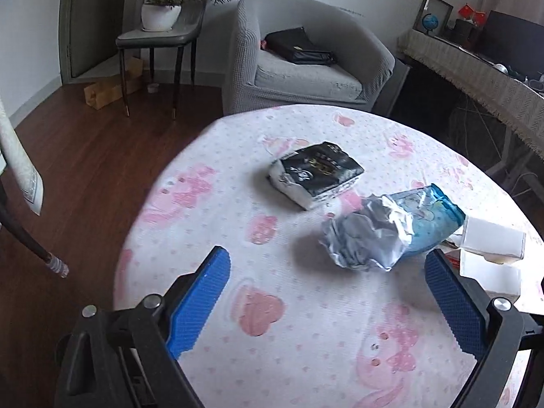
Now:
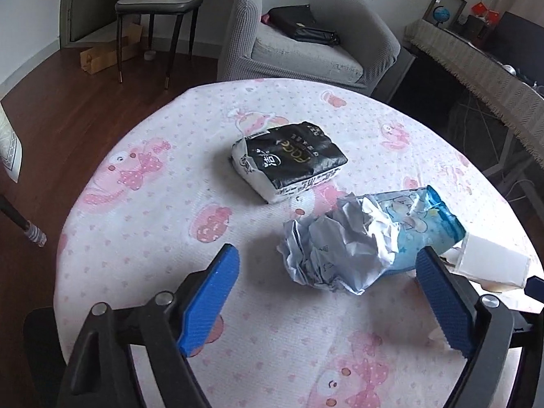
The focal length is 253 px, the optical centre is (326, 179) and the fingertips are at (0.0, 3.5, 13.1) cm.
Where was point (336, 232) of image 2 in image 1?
[365, 223]
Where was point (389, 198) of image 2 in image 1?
[401, 196]
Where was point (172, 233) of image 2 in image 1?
[230, 240]
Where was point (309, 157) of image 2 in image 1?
[334, 170]
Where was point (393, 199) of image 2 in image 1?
[405, 197]
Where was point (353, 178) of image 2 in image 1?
[370, 185]
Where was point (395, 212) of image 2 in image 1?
[407, 207]
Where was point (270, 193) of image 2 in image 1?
[307, 201]
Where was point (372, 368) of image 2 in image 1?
[404, 333]
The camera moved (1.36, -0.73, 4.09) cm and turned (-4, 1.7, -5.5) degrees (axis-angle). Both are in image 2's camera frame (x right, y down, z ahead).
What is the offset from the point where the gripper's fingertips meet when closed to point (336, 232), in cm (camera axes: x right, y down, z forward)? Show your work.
Match in image 1: (365, 223)
Lens distortion: small
Without the rotation = (365, 223) rotated by (4, -1.7, 5.5) degrees = (354, 208)
Parallax in y = 208 − 232 = -24 px
Pixels from centre = 208 − 179 = 29 px
Depth = (focal length × move down − pixels from centre × move ahead) ÷ parallax = (253 × (-0.73) − 29 × 4.09) ÷ (-24) = (-184.69 − 118.61) ÷ (-24) = -303.3 ÷ (-24) = 12.6 cm
Right of the camera = (x − centre x) × depth ÷ focal length = (336 − 326) × 12.6 ÷ 253 = 0.5 cm
Down from the camera = (y − centre y) × depth ÷ focal length = (232 − 179) × 12.6 ÷ 253 = 2.6 cm
From the fingertips = (right, down, depth) − fingertips = (0.5, 2.6, 12.6) − (0.0, 3.5, 13.1) = (0.5, -0.9, -0.5) cm
Between the fingers? yes
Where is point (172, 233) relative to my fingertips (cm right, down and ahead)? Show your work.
Match in image 1: (230, 240)
Lens distortion: too large to triangulate
Estimated depth ≈ 12.3 cm
Right of the camera ≈ -8.8 cm
Down from the camera ≈ 3.1 cm
From the fingertips = (right, down, depth) − fingertips = (-8.8, 3.1, 12.3) − (0.0, 3.5, 13.1) = (-8.8, -0.4, -0.8) cm
Between the fingers? no
